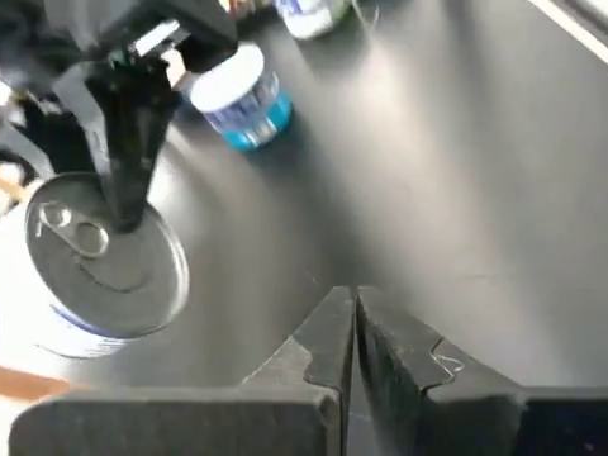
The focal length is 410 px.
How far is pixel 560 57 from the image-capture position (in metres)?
0.316

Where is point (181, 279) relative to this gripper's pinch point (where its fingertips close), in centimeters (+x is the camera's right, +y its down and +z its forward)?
(-8.1, 0.8, 12.0)

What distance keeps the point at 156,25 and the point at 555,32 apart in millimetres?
320

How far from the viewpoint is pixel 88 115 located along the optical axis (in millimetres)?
205

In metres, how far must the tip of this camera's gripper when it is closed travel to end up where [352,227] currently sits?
0.221

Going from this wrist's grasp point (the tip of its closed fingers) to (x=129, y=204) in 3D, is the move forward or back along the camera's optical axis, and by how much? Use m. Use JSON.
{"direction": "forward", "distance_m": 0.106}

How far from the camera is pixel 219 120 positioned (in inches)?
16.27

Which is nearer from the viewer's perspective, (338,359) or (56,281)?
(338,359)

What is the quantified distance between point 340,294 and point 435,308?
184 mm

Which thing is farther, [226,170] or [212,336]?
[226,170]

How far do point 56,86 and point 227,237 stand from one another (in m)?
0.211

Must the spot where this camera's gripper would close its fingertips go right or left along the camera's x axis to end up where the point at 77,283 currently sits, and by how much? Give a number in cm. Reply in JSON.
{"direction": "left", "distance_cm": 11.0}

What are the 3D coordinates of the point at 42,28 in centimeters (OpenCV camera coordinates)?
(-12.9, -9.9, 20.6)

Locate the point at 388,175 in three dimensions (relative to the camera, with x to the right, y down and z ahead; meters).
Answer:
(0.070, -0.043, 0.338)

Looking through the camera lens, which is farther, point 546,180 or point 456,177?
point 456,177

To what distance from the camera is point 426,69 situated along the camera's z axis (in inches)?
15.04

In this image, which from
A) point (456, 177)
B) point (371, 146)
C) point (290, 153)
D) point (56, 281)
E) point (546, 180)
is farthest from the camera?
point (290, 153)

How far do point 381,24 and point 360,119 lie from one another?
0.139m

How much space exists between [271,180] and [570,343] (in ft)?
0.913

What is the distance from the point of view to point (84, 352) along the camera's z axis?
0.187 meters

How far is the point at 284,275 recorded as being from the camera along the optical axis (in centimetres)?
33.5

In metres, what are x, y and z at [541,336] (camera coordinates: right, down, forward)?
(0.134, 0.061, 0.226)

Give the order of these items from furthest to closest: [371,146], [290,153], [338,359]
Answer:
1. [290,153]
2. [371,146]
3. [338,359]

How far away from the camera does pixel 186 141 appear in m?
0.514

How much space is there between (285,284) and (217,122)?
19.0 cm

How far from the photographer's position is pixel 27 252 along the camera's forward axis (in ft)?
0.541

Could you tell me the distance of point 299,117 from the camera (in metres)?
0.432
